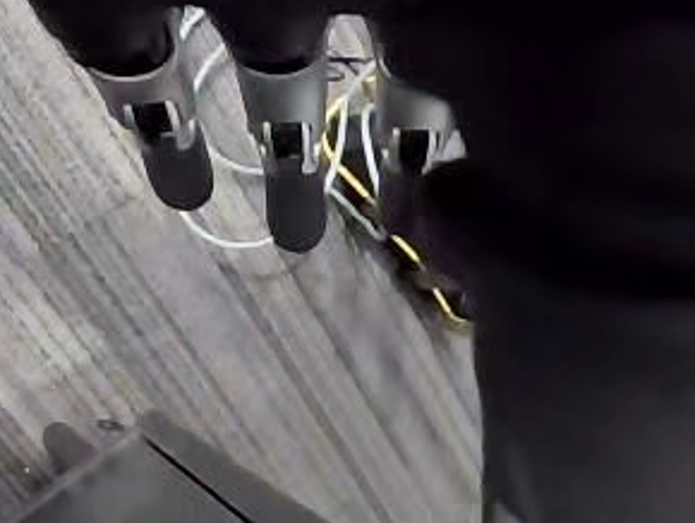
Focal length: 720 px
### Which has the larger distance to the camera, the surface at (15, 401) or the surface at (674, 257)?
The surface at (15, 401).

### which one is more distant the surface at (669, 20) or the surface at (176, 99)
The surface at (176, 99).

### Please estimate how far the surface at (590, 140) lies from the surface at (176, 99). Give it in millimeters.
115 millimeters.

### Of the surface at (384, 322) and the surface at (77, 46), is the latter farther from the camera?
No.

